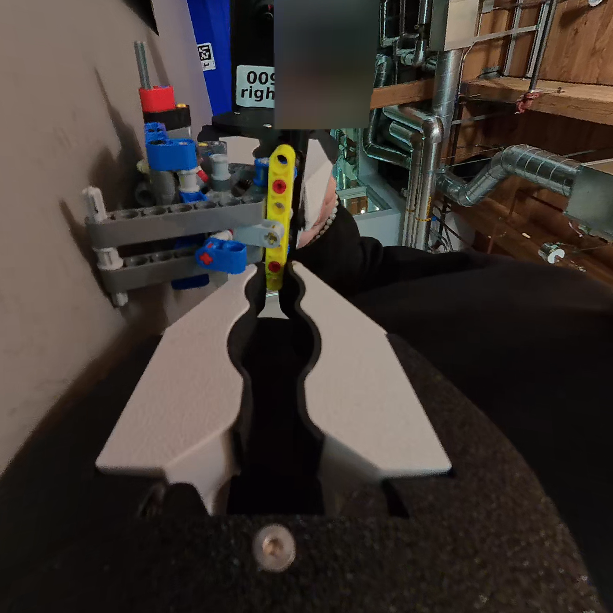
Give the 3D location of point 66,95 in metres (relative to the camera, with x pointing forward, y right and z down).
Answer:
(0.107, -0.078, -0.068)

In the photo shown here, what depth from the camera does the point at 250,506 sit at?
217 millimetres

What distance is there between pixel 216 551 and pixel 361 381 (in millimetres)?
46

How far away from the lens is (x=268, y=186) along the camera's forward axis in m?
0.121

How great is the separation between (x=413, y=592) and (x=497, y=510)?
2.3 centimetres

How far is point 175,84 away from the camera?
0.300m

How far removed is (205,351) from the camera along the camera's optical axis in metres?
0.088

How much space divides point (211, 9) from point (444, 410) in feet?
2.500

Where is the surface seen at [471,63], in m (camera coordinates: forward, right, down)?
(3.810, 1.657, -2.502)

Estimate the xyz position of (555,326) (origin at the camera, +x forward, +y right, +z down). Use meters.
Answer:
(0.296, 0.191, 0.016)

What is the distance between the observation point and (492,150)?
13.271ft

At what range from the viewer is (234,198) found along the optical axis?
0.116 m

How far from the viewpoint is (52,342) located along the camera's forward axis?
0.262 feet

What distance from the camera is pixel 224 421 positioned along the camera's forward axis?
71 mm

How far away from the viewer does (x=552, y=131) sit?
3277 millimetres

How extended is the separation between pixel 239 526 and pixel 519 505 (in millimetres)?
46
